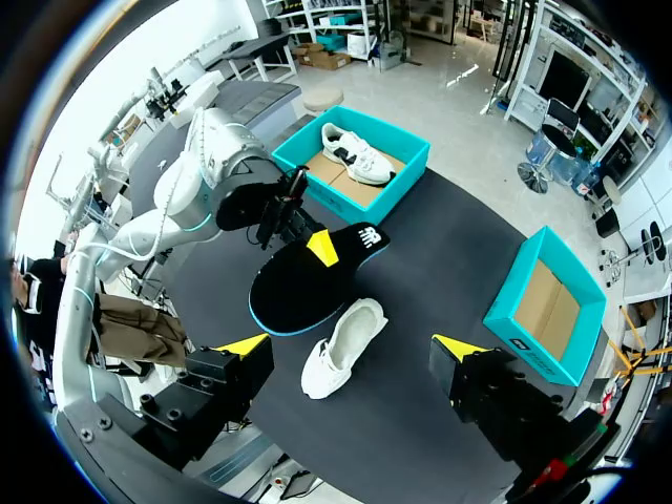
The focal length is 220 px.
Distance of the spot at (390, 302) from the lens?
Roughly 55.2 centimeters
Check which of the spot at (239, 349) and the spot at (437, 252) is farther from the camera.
The spot at (437, 252)
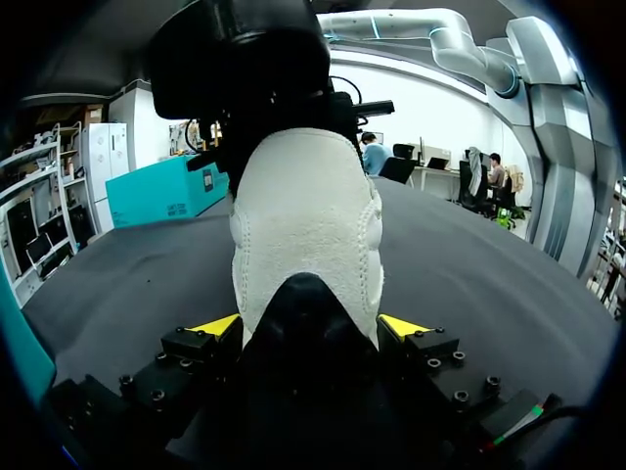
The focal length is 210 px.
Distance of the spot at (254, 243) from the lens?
Roughly 8.2 centimeters
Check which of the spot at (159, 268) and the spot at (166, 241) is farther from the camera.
The spot at (166, 241)
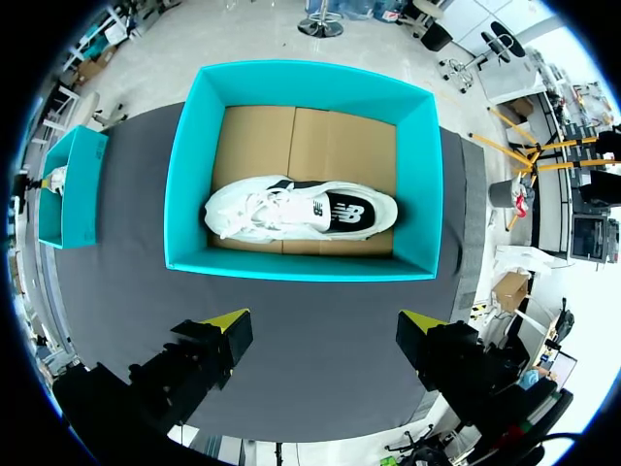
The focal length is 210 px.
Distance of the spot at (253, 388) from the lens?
Roughly 37.7 centimeters
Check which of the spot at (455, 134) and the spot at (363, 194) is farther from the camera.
The spot at (455, 134)
